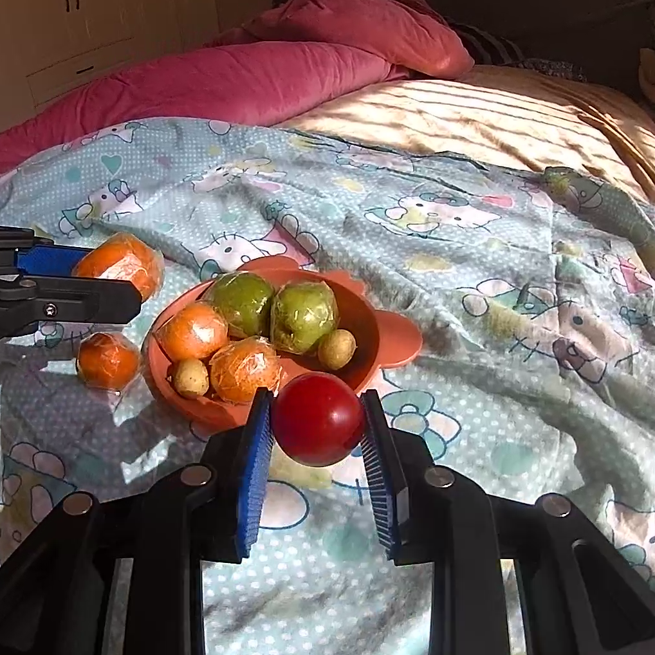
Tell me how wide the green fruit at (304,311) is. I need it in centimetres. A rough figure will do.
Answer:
4 cm.
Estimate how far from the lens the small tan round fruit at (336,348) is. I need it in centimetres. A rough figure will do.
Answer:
22 cm.
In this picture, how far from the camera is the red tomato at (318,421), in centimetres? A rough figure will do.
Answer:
10 cm.
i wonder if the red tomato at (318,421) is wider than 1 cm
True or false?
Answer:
True.
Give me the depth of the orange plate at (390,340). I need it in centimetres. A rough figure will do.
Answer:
21 cm.
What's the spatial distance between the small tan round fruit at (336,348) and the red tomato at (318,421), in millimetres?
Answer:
120 mm.
